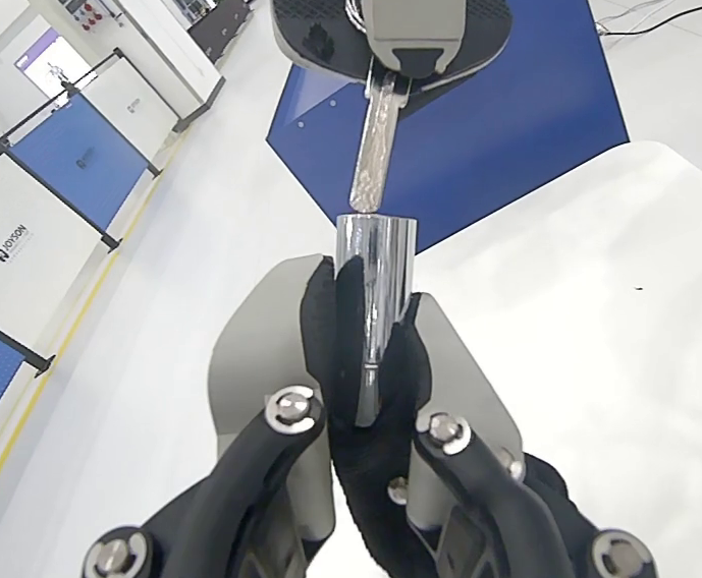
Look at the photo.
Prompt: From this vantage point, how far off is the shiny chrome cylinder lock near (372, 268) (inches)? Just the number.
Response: 4.4

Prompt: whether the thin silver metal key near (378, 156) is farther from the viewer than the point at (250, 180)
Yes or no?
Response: No

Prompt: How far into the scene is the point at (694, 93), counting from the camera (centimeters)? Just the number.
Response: 147.0

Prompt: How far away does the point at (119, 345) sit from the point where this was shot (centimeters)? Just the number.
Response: 278.2

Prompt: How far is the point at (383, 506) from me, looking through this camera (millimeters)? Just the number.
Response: 106

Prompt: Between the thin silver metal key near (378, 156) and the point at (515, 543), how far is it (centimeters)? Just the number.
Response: 8.5

